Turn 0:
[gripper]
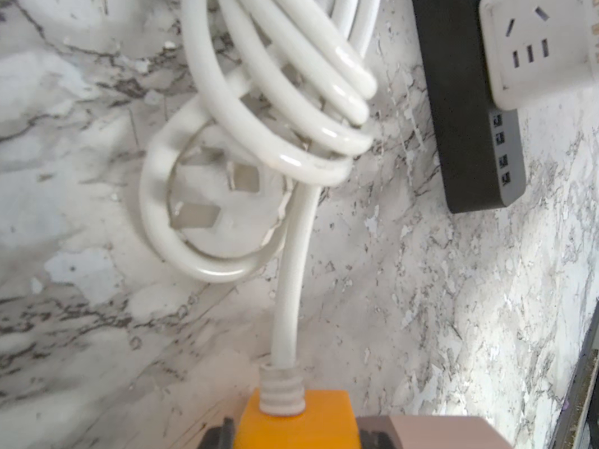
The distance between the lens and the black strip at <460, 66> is 8.4 inches.
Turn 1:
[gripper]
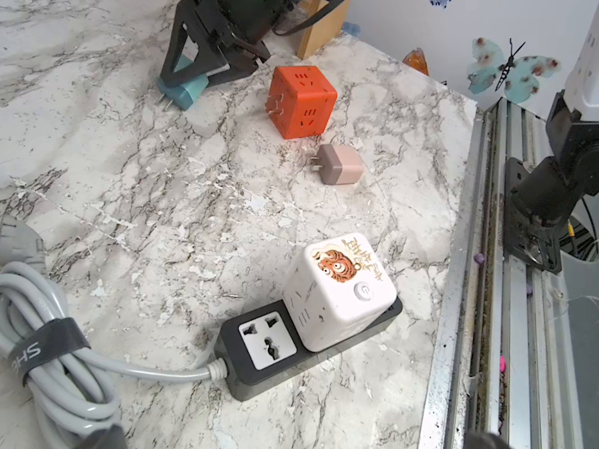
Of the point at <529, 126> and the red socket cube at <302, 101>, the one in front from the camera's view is the red socket cube at <302, 101>.
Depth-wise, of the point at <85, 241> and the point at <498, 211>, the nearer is the point at <85, 241>.
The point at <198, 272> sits 12.6 inches from the camera.
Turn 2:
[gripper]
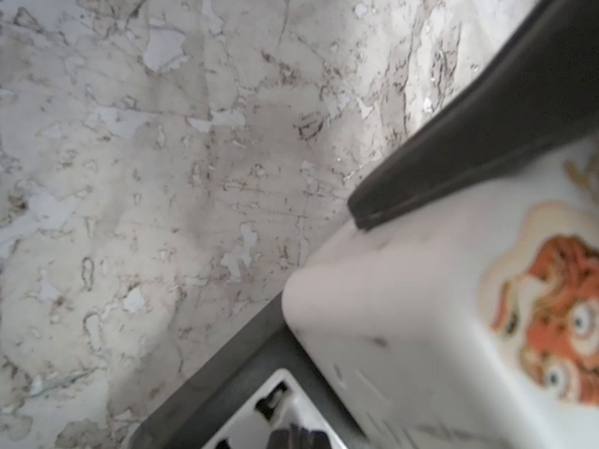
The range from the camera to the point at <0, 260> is 4.0 inches.
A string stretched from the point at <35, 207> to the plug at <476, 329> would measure 4.5 inches.
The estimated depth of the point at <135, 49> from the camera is 4.8 inches.
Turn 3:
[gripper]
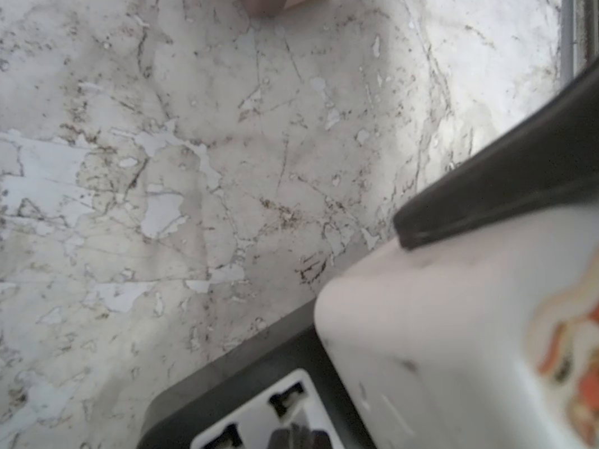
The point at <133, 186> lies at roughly 4.3 inches from the camera.
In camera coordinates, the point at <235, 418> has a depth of 3.3 inches.
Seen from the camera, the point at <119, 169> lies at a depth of 4.3 inches.
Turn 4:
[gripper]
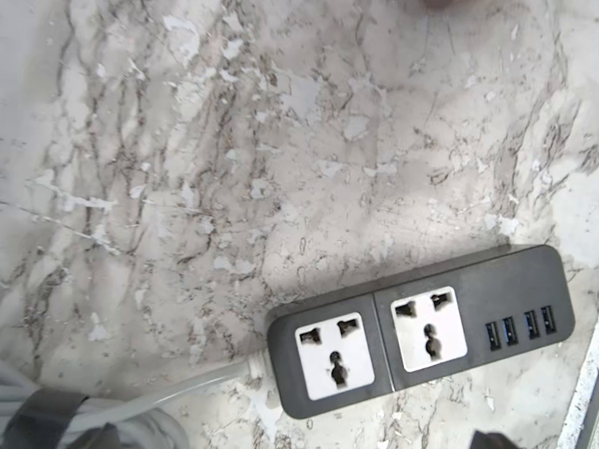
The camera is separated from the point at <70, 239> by 8.1 inches.
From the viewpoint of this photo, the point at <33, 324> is 7.9 inches away.
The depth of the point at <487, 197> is 9.1 inches.
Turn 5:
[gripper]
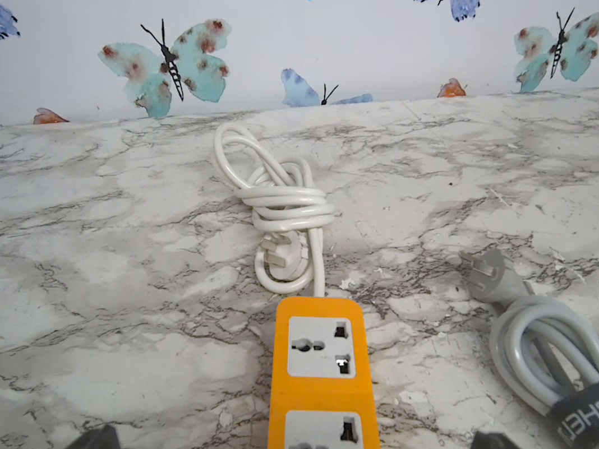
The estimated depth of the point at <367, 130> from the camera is 18.4 inches.
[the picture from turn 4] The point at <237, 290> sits 8.4 inches from the camera.
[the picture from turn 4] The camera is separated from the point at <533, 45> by 9.5 inches.
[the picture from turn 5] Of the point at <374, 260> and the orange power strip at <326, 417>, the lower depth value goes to the orange power strip at <326, 417>.
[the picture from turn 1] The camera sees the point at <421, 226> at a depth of 17.4 inches.
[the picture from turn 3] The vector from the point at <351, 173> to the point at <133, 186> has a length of 2.9 inches.
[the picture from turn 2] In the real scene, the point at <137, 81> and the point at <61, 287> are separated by 2.5 inches, point to point.
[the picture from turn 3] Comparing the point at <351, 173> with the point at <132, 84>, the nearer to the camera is the point at <132, 84>.
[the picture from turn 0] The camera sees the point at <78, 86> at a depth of 3.8 inches.
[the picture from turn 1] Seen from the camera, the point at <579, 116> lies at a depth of 15.2 inches.
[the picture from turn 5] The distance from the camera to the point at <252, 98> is 20.0 inches.
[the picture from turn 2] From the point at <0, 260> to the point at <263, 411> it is 3.2 inches.
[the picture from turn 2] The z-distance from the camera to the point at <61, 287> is 4.2 inches.
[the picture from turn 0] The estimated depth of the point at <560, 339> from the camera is 14.8 inches.
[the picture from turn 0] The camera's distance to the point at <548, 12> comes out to 7.3 inches.
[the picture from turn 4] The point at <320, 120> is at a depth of 8.8 inches.
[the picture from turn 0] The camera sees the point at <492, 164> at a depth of 8.5 inches.
